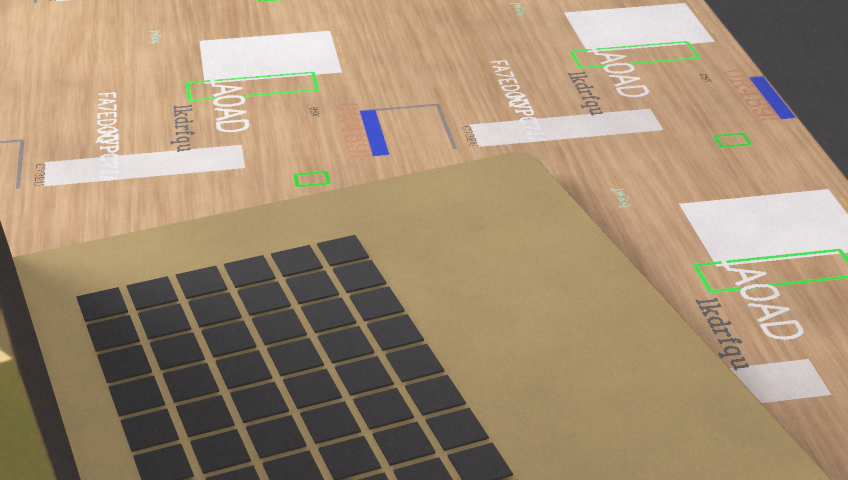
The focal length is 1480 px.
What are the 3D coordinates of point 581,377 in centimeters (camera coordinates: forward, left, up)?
(51.5, -5.5, -4.8)

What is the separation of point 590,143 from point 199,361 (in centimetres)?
23.4

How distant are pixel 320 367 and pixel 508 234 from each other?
110 mm

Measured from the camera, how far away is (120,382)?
0.51 m

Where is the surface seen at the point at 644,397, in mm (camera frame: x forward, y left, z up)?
(506, -76, -54)

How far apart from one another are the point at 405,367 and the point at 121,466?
10.4 cm

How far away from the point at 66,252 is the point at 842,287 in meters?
0.30

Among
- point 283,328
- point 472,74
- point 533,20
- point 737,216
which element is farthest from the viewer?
point 533,20

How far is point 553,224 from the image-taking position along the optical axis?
0.60 m

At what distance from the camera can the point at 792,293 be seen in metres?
0.58

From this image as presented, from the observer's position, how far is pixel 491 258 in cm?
57.6

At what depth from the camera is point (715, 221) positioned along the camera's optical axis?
2.034 feet

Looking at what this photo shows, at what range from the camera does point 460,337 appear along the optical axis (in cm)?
53.4

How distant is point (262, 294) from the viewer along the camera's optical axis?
0.56 m

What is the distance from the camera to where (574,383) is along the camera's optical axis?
0.51 metres

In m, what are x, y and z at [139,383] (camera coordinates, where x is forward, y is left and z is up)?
(0.511, 0.098, -0.050)

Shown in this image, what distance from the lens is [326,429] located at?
1.611 feet

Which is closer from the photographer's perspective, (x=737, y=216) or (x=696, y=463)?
(x=696, y=463)

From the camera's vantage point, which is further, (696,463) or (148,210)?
(148,210)

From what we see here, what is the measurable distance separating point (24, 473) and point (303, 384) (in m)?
0.31

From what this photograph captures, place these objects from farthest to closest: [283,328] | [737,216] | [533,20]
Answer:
[533,20] > [737,216] > [283,328]

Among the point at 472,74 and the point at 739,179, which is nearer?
the point at 739,179

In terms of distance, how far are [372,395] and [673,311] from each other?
0.396 ft
